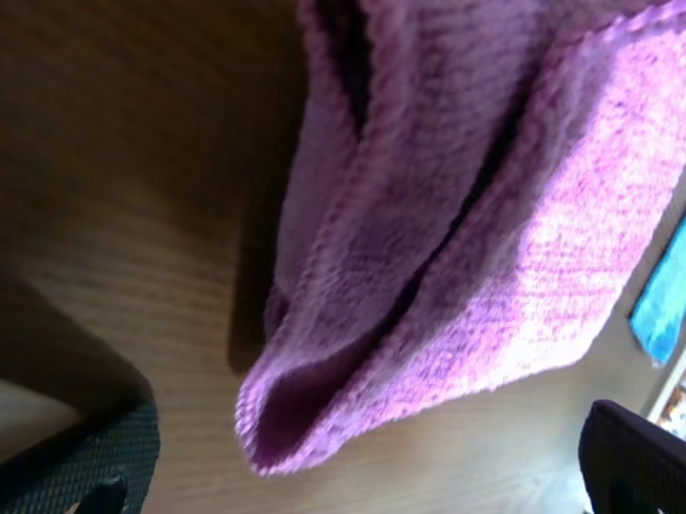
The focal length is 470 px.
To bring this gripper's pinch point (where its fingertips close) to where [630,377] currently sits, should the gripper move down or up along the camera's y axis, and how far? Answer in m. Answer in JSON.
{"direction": "down", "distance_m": 0.125}

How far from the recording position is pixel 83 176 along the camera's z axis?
0.075m

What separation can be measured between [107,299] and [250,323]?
0.110ft

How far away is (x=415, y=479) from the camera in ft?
0.729

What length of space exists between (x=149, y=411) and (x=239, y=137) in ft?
0.195

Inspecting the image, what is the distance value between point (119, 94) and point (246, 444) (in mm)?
72

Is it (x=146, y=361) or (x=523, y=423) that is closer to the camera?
(x=146, y=361)

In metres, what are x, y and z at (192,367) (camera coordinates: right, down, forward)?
(-0.033, 0.025, 0.104)

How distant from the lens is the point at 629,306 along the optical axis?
404 millimetres

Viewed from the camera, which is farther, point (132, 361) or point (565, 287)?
point (565, 287)

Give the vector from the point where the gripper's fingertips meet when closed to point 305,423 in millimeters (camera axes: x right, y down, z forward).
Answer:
(-11, 1, 2)

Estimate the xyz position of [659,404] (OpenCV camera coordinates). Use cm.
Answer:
(76.0, 35.5, 107.0)

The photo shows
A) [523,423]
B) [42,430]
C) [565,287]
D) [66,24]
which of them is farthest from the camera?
[523,423]

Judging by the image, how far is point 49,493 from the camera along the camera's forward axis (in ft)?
0.225

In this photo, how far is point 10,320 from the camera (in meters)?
0.076

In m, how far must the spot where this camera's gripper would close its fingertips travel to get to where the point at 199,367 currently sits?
0.038

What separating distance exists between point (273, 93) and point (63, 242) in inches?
1.78

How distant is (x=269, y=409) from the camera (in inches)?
3.85

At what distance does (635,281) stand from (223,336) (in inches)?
15.42

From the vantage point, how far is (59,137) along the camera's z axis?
0.231 ft

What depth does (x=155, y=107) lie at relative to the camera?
7.7 centimetres

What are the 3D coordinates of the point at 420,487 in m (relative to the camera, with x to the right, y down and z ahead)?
(0.039, 0.116, 0.231)

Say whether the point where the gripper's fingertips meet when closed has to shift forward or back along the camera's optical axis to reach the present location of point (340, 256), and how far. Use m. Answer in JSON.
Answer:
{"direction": "back", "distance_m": 0.022}

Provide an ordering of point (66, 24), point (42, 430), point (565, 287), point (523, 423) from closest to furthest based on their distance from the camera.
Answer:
point (66, 24)
point (42, 430)
point (565, 287)
point (523, 423)

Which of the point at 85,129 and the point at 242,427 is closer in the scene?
the point at 85,129

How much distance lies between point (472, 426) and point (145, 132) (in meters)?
0.227

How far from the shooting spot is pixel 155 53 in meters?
0.074
